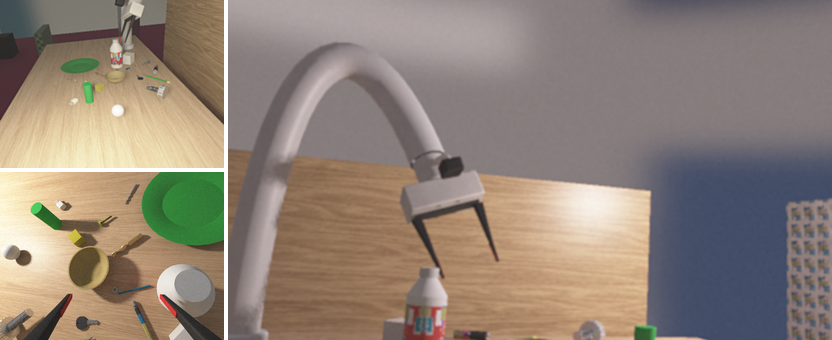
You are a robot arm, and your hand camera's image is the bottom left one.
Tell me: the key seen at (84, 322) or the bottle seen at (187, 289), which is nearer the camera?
The bottle.
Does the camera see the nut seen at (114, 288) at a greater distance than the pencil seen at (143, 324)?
Yes.
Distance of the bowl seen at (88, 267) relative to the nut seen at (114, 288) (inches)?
2.9 in.
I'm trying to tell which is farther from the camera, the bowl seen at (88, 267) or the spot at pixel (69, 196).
The spot at pixel (69, 196).
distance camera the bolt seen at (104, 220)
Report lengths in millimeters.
342 mm.
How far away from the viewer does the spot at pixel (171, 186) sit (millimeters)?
322 mm.
